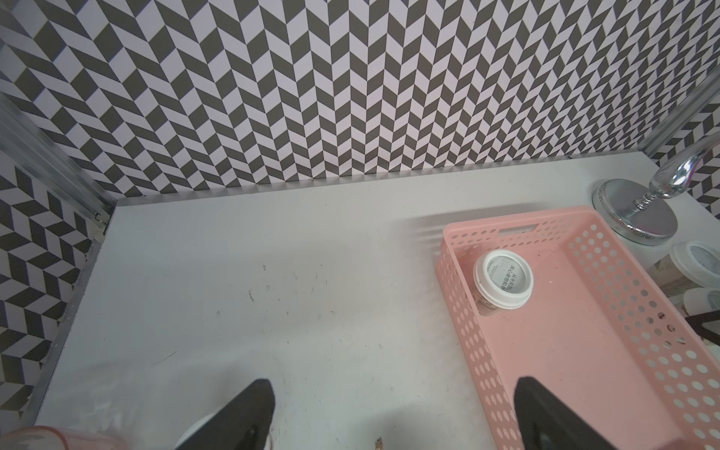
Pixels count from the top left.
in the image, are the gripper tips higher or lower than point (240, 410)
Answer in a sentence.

In the image, the gripper tips appear higher than point (240, 410).

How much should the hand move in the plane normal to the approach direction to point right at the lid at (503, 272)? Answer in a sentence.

It's 6.2 inches to the right and 3.6 inches down in the gripper's frame.

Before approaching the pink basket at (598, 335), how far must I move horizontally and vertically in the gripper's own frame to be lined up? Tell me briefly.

You'd move 12.5 inches to the right and 7.6 inches down.

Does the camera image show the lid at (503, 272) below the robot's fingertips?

No.

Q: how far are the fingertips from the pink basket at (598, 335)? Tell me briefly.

16.7 inches.

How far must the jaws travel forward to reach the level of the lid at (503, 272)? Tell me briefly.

That'd be 8.1 inches.

